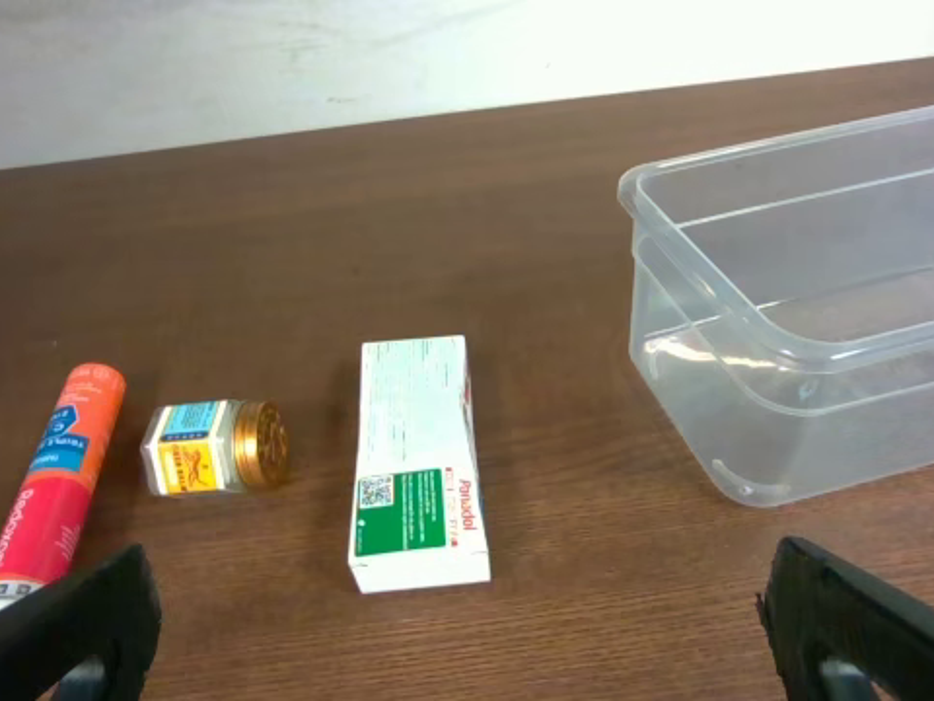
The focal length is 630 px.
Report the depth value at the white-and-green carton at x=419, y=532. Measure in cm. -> It's 23.5 centimeters away.
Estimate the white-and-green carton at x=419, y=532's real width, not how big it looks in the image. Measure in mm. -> I'd say 48 millimeters.
